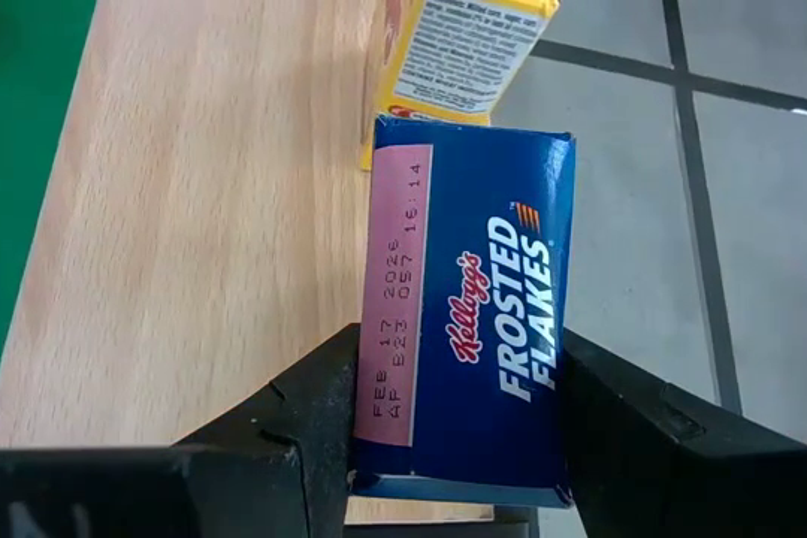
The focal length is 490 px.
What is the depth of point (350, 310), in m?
0.223
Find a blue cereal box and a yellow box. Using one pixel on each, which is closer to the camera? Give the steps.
Blue cereal box: at (471, 184), depth ≈ 9.4 cm
Yellow box: at (458, 42), depth ≈ 14.4 cm
Depths: 9.4 < 14.4
Closer: blue cereal box
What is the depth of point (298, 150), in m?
0.239
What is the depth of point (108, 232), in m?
0.207
